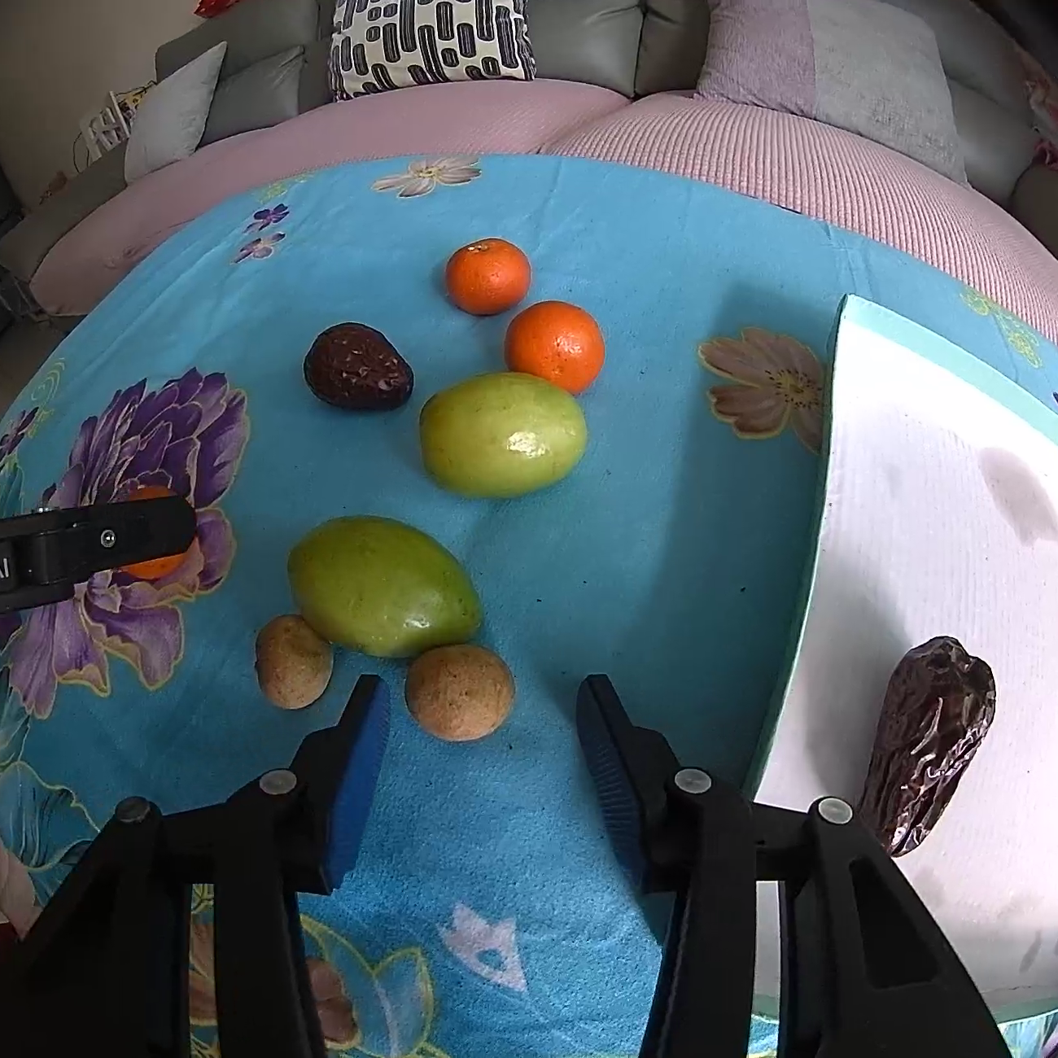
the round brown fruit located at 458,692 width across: 26 mm
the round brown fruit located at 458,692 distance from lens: 112 mm
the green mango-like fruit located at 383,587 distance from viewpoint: 119 mm
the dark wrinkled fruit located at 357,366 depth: 169 mm
